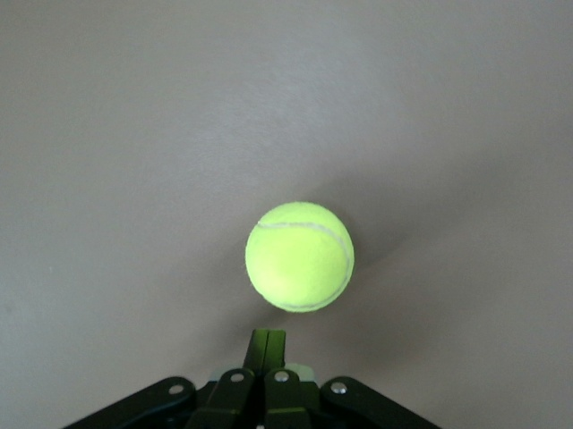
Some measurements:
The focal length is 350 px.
- distance camera to the yellow-green tennis ball: 18.8 centimeters.
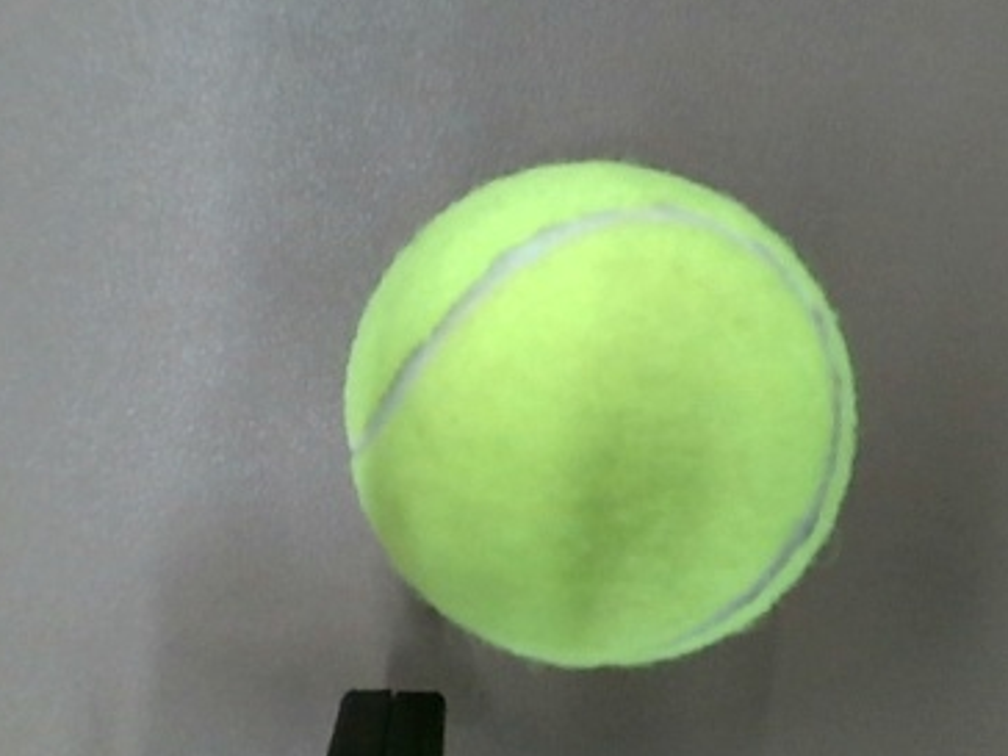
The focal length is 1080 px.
- distance camera to the yellow-green tennis ball: 12.7 centimeters.
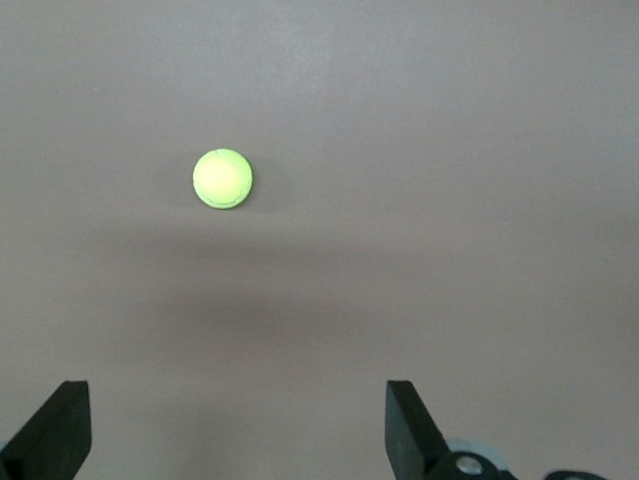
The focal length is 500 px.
- distance camera to the yellow-green tennis ball: 55.4 centimeters.
